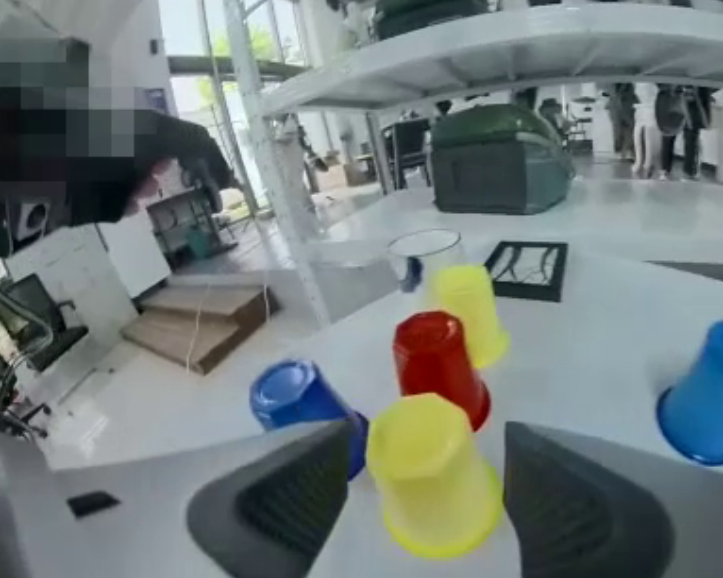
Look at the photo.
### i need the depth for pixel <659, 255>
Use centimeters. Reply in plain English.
Maybe 32.4 cm.

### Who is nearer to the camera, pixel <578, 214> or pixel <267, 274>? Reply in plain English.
Pixel <578, 214>, I think.

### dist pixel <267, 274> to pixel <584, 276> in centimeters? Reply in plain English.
They're about 188.7 cm apart.

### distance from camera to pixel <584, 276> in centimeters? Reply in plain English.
About 29.1 cm from the camera.

